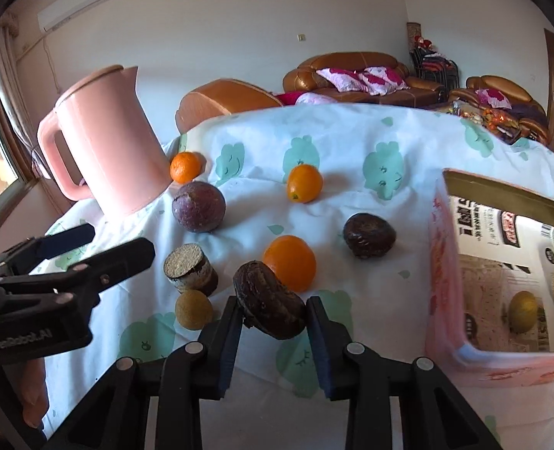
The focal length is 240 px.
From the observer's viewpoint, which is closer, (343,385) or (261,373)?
(343,385)

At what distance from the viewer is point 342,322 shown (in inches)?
5.08

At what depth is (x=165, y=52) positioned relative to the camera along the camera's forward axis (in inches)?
60.22

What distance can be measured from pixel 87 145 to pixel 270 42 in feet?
8.30

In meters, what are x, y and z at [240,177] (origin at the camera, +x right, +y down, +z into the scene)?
(-0.044, -0.058, 0.282)

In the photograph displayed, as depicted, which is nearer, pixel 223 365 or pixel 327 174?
pixel 223 365

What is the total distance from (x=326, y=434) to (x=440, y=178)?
0.18 m

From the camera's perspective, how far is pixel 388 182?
21.6 centimetres

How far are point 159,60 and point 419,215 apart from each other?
2.33 meters

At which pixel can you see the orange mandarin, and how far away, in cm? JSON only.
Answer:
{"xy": [289, 262], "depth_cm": 14.5}

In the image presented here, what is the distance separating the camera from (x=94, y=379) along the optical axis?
11.2 centimetres

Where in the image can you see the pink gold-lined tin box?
(500, 197)

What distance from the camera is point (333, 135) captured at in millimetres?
241

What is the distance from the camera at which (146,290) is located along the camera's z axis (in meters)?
0.17

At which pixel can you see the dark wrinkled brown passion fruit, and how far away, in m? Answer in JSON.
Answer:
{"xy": [270, 304], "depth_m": 0.100}

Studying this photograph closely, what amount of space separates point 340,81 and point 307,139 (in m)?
2.19

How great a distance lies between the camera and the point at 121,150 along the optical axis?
0.860ft

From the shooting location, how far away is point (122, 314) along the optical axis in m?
0.15

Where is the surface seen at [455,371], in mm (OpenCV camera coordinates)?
(82, 64, 68)

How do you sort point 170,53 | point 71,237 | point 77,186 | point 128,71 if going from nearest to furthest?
point 71,237 < point 128,71 < point 77,186 < point 170,53
